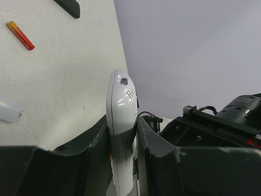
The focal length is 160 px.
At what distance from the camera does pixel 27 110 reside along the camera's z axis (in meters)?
0.240

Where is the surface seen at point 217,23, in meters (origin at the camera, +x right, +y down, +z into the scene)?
(0.347, -0.301, 0.629)

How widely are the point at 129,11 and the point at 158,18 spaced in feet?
0.423

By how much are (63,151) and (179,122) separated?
16.5cm

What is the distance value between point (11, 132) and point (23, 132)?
1.8 cm

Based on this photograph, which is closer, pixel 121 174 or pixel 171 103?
pixel 121 174

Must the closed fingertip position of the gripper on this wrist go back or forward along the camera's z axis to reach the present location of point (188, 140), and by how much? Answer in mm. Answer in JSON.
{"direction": "forward", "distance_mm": 43}

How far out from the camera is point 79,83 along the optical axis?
37.6 centimetres

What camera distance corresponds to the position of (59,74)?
12.41 inches

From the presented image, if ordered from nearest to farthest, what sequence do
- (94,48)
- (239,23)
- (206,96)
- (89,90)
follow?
(89,90) < (94,48) < (239,23) < (206,96)

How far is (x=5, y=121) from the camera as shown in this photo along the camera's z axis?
0.685 feet

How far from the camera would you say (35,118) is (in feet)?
0.828

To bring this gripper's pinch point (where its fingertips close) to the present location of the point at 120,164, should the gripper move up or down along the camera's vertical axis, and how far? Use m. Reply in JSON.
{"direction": "down", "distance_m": 0.038}

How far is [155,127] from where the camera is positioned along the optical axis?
487 millimetres

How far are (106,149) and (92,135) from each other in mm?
21

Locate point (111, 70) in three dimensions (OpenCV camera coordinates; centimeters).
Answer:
(-6.5, -10.2, 56.6)

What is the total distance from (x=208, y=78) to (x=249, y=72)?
0.528ft

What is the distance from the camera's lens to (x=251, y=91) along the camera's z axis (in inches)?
27.05

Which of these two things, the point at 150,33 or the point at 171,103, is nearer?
the point at 150,33

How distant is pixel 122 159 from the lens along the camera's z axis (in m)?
0.133

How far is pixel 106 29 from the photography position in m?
0.562

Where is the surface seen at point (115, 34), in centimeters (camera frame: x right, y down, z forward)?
(-5.7, -26.5, 65.1)

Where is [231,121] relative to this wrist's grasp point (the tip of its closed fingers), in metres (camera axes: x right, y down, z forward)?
(0.120, 0.007, 0.030)

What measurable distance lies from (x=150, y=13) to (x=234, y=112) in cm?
60.7

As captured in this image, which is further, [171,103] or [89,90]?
[171,103]

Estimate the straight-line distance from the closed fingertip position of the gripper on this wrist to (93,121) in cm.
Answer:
29.0

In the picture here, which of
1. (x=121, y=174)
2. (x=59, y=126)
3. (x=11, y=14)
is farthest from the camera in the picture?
(x=59, y=126)
